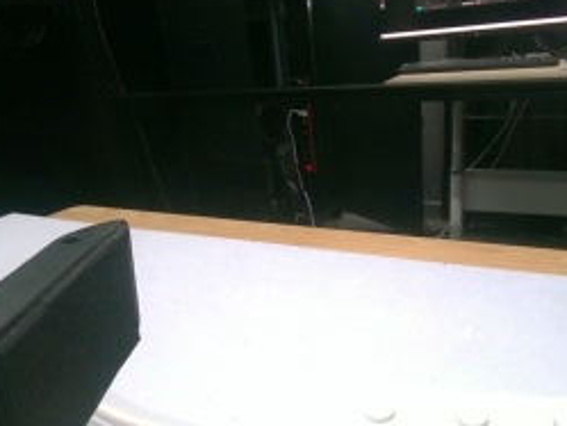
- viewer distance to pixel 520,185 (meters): 1.727
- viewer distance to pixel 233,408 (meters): 0.292
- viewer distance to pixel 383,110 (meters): 2.190
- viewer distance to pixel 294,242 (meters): 0.549
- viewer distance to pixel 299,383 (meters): 0.306
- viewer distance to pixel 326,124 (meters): 2.360
